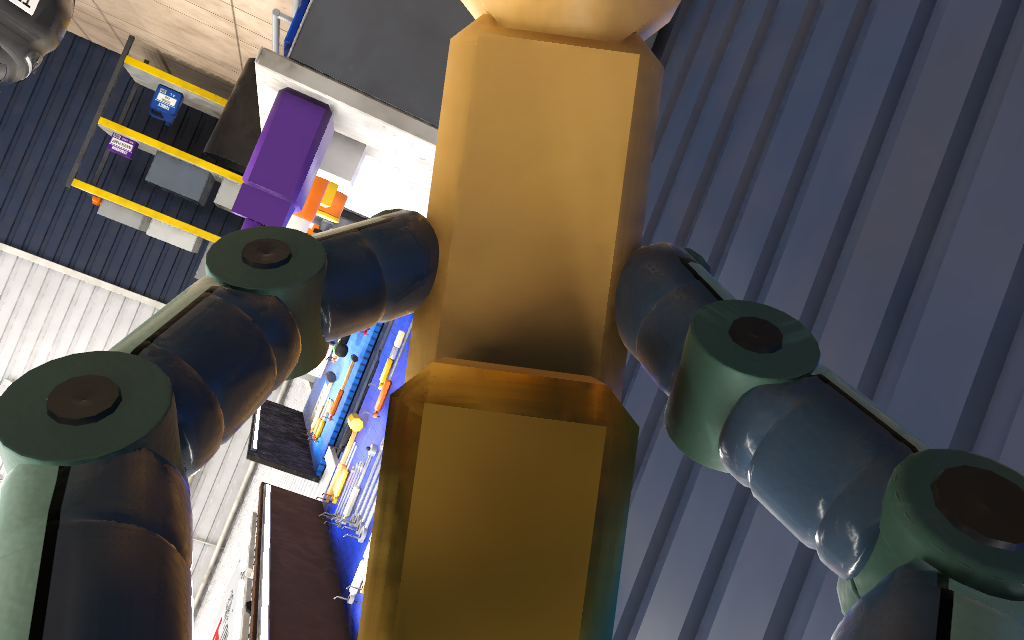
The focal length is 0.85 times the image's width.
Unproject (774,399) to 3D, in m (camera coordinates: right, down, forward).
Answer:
(0.021, 0.006, 0.071)

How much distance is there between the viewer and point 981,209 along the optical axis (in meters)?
0.722

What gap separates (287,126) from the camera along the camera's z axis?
5.036ft

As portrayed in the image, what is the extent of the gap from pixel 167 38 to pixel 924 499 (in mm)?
6569

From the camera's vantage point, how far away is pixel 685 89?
1.462 meters

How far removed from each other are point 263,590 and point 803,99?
5.413 feet

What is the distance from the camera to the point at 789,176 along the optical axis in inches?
40.67

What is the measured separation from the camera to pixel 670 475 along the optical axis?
102.3 cm

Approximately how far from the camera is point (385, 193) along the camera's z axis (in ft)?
7.903

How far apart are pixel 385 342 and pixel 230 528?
4.868 meters

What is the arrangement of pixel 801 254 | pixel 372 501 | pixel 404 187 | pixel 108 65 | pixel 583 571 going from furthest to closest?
pixel 108 65
pixel 372 501
pixel 404 187
pixel 801 254
pixel 583 571

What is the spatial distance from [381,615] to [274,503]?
9.952ft

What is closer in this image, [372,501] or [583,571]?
[583,571]

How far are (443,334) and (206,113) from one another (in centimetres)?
766.4

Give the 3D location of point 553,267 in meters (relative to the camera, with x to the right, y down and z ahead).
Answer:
(0.004, -0.005, 0.086)

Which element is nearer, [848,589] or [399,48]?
[848,589]

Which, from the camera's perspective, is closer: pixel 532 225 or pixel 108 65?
pixel 532 225

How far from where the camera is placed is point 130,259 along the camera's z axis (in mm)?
7289

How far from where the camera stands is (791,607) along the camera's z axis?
76.5 centimetres

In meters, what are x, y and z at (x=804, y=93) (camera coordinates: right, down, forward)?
(0.362, -0.280, 1.076)

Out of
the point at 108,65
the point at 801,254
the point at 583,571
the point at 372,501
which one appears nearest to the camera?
the point at 583,571

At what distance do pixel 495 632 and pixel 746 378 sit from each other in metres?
0.029

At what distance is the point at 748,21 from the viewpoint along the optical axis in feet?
4.347
